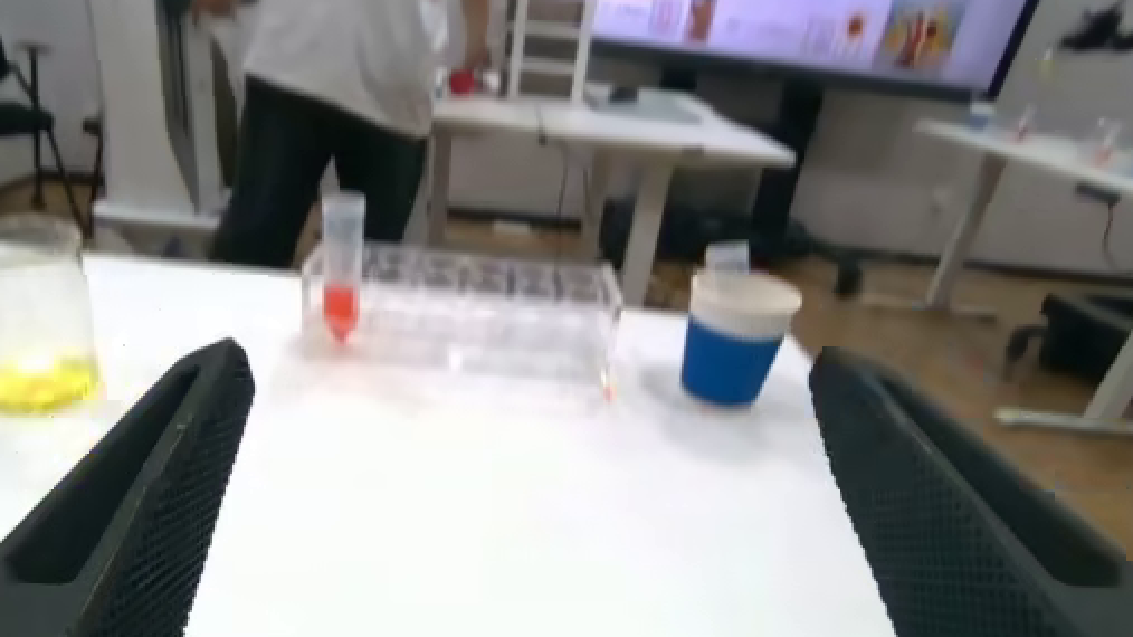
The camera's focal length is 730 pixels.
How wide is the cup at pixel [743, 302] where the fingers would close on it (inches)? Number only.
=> 2.6
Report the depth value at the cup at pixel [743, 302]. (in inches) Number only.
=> 21.7
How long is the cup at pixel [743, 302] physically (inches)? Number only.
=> 3.9
